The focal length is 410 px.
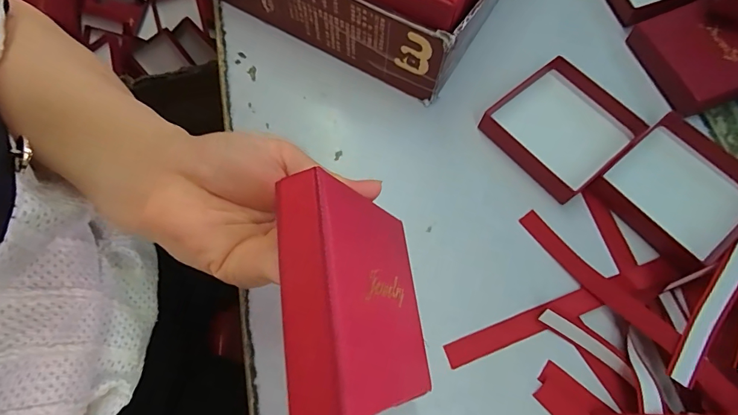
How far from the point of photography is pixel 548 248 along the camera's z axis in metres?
0.296

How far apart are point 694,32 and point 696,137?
0.094 metres

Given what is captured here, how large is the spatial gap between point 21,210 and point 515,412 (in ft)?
0.955

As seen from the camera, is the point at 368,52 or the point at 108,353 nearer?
the point at 108,353

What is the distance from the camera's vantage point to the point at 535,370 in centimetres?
26.6

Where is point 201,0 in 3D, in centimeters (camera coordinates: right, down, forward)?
(-32.5, -40.2, 79.2)

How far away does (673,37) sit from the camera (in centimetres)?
33.7

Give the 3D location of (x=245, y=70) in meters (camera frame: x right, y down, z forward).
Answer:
(-0.105, -0.116, 0.348)

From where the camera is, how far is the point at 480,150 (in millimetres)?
325

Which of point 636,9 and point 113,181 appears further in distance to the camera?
point 636,9

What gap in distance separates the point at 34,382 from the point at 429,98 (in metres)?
0.310

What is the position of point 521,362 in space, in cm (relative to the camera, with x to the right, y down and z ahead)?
(10.0, 10.2, 26.8)

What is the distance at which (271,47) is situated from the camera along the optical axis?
36.1 cm

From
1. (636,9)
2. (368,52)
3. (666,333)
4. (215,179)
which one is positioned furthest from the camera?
(636,9)

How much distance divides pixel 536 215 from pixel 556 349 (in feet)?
0.311

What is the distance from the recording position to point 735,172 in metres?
0.305

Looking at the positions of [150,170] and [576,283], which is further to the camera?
[576,283]

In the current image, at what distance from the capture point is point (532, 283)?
28.7 centimetres

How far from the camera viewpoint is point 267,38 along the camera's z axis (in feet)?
1.204

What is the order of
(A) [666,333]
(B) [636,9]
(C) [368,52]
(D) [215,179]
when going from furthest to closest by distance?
(B) [636,9] > (C) [368,52] > (A) [666,333] > (D) [215,179]

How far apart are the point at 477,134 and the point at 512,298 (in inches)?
5.14

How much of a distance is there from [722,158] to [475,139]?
18.3cm

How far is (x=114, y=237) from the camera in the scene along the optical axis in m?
0.307
